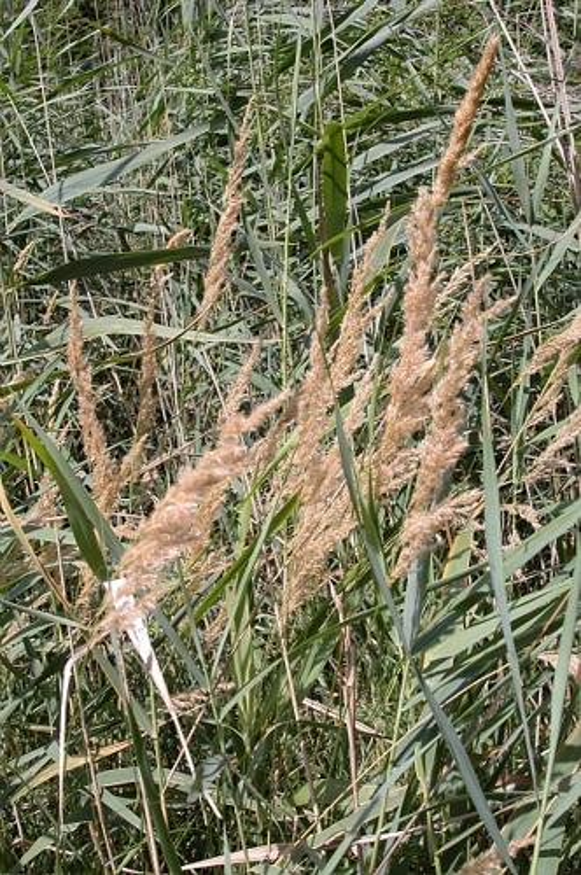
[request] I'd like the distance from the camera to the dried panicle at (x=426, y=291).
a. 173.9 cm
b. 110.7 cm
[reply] b
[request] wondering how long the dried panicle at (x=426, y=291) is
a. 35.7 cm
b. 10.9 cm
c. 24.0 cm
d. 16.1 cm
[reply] c
